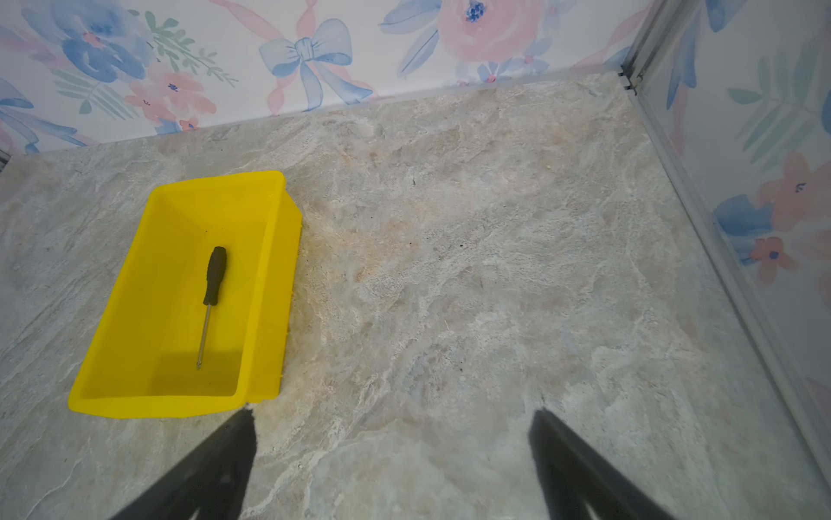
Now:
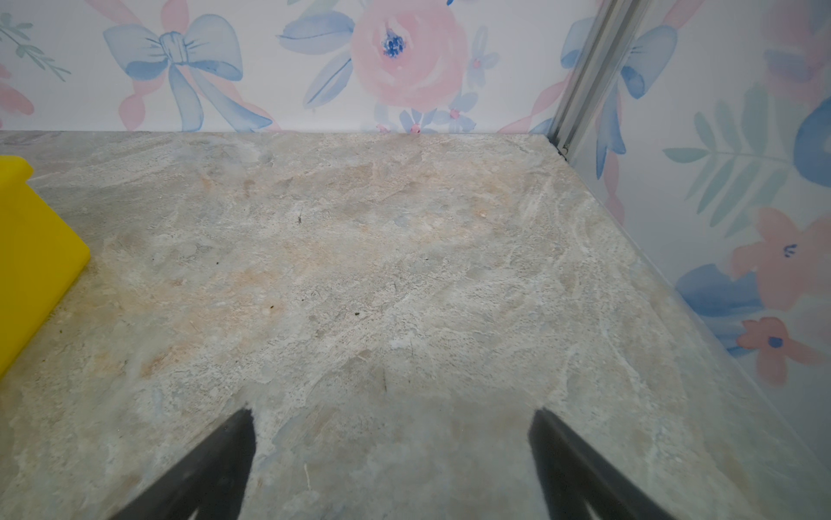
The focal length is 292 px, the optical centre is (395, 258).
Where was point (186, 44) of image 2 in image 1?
[312, 45]
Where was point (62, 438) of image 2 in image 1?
[332, 308]
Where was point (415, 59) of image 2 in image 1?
[494, 18]
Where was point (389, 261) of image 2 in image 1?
[478, 210]
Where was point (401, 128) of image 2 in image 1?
[479, 79]
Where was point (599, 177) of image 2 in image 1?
[668, 108]
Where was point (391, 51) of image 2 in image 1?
[473, 16]
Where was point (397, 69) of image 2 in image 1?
[478, 30]
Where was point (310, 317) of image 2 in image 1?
[434, 248]
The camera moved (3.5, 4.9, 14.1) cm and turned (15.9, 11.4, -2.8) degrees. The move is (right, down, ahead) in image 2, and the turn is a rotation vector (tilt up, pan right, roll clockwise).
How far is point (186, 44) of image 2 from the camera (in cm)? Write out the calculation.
In image 1: (312, 45)
Lens distortion: small, but non-square pixels can throw off triangulation
Estimated depth ≈ 33.8 cm
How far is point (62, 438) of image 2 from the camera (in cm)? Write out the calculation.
In image 1: (332, 308)
Lens distortion: small, but non-square pixels can throw off triangulation
Estimated depth ≈ 15.8 cm
